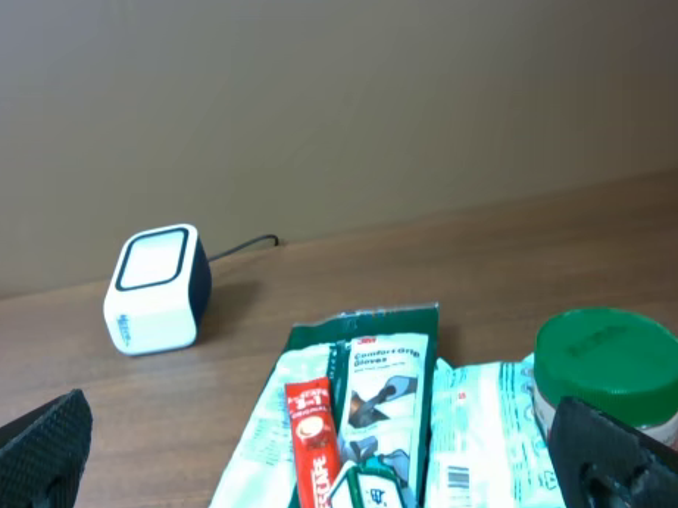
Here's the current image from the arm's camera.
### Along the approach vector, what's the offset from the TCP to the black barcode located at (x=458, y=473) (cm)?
11.3

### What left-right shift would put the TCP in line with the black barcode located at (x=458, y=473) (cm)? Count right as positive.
7.5

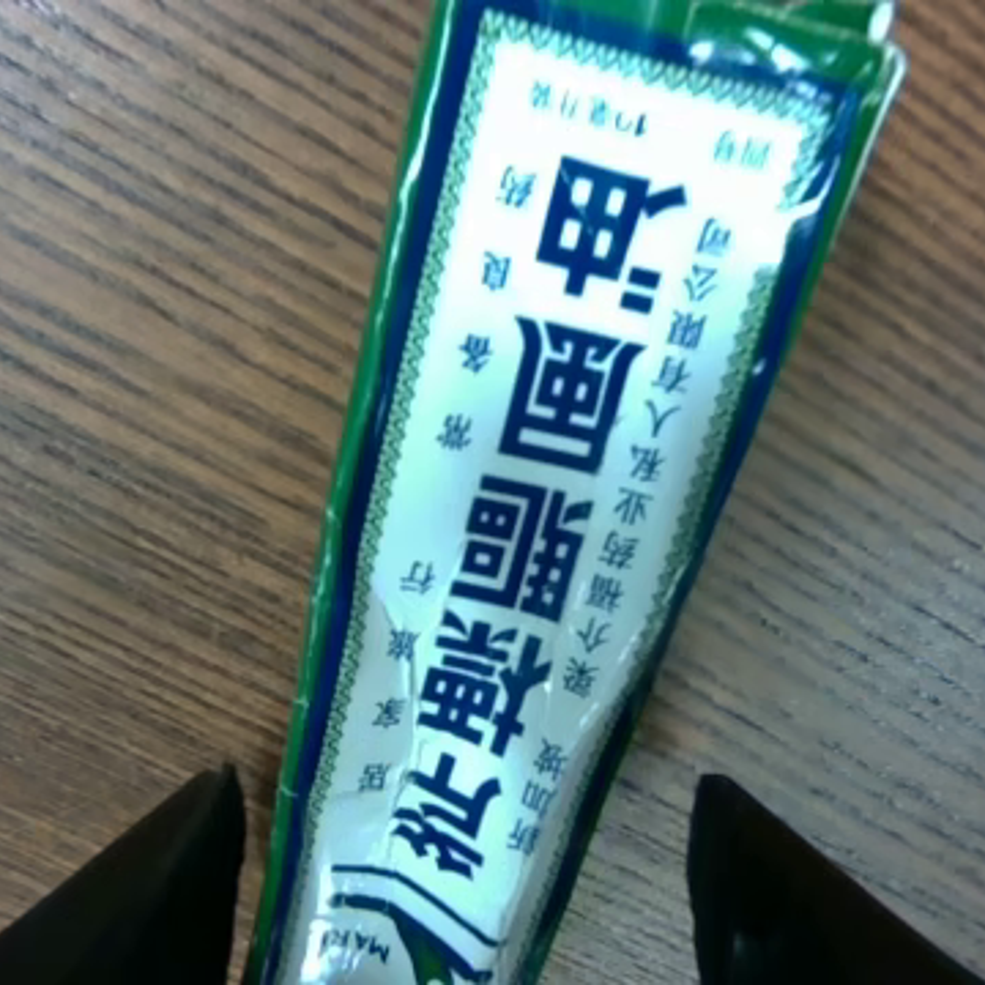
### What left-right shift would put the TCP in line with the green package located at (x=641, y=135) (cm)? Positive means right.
1.2

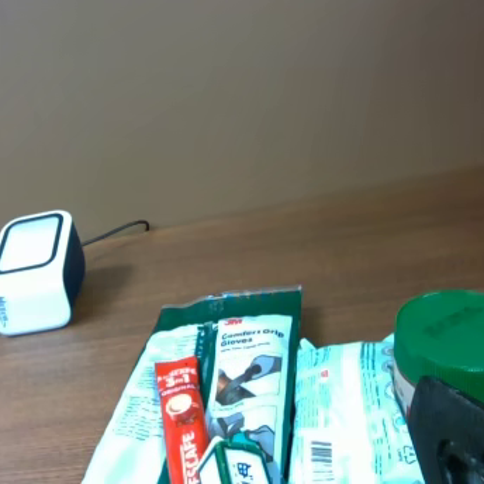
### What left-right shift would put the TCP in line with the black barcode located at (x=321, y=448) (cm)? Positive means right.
7.5

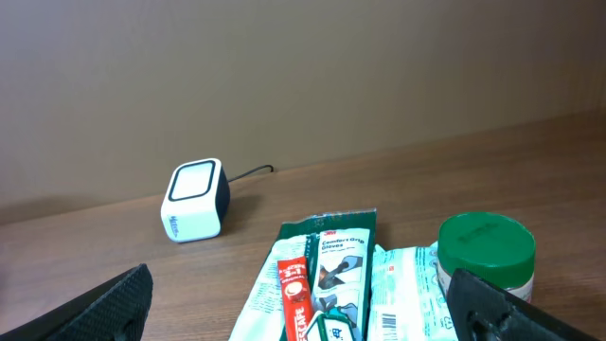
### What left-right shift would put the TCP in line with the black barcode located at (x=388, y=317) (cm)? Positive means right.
7.5

